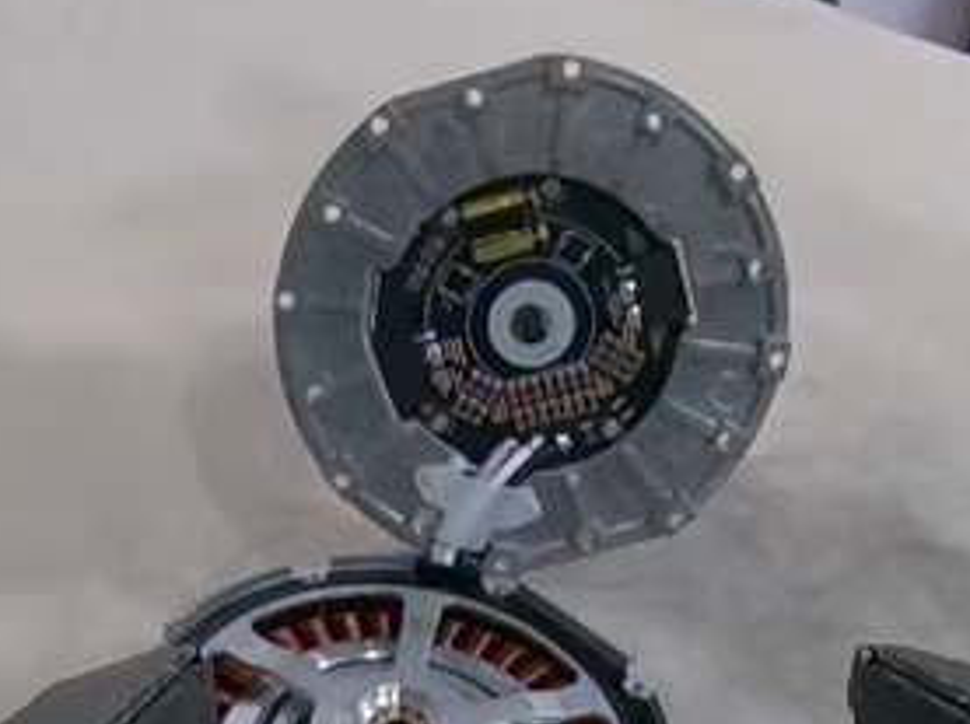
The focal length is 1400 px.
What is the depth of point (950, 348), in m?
0.409
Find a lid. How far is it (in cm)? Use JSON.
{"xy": [534, 271], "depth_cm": 23.6}
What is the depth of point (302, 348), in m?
0.246
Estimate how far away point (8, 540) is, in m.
0.299
